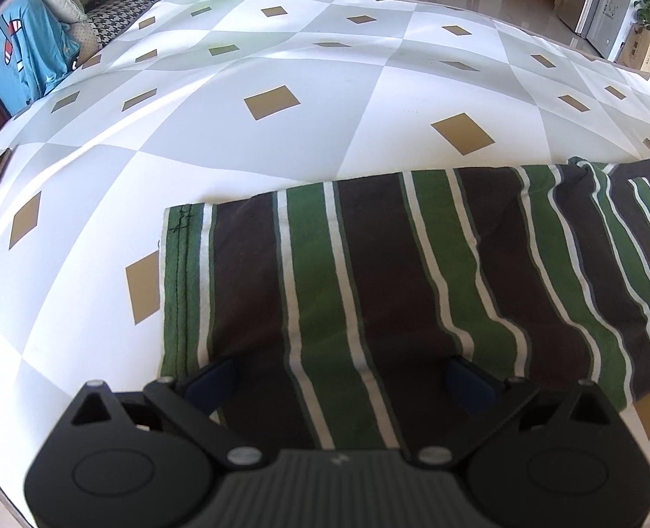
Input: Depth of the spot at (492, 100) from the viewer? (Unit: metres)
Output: 0.264
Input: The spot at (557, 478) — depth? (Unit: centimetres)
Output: 4.1
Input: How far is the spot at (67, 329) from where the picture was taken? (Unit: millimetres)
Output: 163
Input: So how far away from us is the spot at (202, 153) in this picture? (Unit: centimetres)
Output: 23.7
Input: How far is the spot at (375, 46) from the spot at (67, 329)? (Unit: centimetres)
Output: 48.2
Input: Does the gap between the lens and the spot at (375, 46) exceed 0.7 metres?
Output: No.
